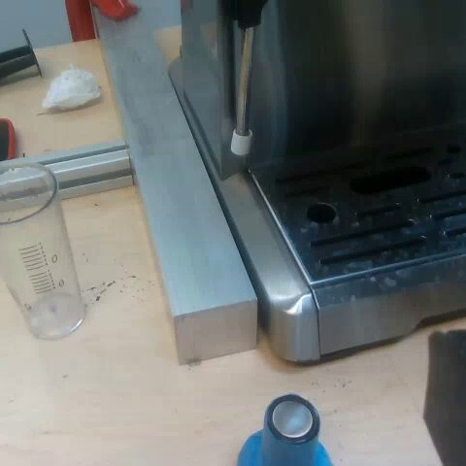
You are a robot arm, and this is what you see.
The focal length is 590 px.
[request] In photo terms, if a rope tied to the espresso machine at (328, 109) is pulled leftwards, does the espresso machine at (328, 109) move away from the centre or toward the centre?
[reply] toward the centre
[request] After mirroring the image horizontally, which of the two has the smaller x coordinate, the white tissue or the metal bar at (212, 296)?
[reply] the metal bar
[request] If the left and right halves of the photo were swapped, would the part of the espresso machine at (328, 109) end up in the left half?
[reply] yes
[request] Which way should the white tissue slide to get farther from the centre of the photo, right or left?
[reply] left
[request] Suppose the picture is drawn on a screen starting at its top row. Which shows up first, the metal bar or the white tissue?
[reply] the white tissue
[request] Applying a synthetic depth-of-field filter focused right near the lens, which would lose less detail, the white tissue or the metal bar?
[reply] the metal bar
